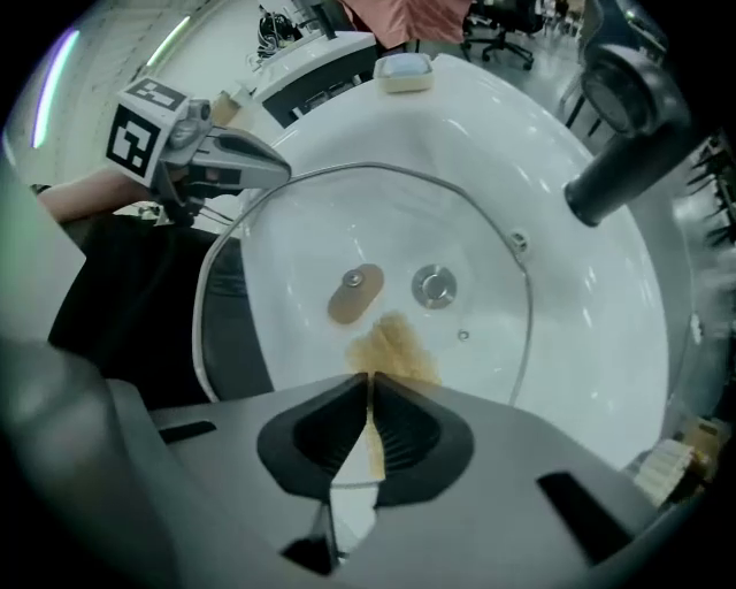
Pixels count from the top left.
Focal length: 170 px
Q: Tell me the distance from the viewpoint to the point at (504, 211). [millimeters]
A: Close to 131 millimetres.
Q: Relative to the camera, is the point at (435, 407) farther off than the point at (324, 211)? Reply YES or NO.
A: NO.
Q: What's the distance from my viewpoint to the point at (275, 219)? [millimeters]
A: Looks like 192 millimetres.
